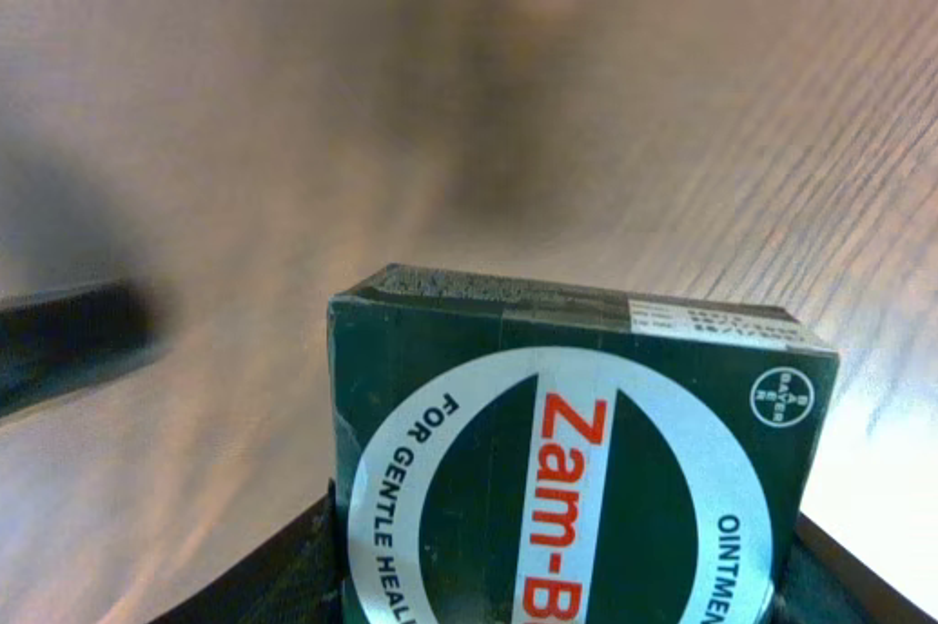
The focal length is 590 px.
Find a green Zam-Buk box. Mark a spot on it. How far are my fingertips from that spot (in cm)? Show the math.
Where the fingertips would meet: at (554, 540), depth ~ 9.5 cm
Green Zam-Buk box: at (579, 425), depth ~ 7.2 cm
Forward = object depth - fingertip depth = 7.2 - 9.5 = -2.3 cm
Right of the fingertips ~ 0.3 cm
Down from the fingertips ~ -2.2 cm
Total distance = sqrt(forward**2 + right**2 + down**2) = sqrt((-2.3)**2 + 0.3**2 + (-2.2)**2) = 3.2 cm
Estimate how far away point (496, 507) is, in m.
0.075
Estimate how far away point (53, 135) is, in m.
0.203
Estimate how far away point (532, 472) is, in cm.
7.3
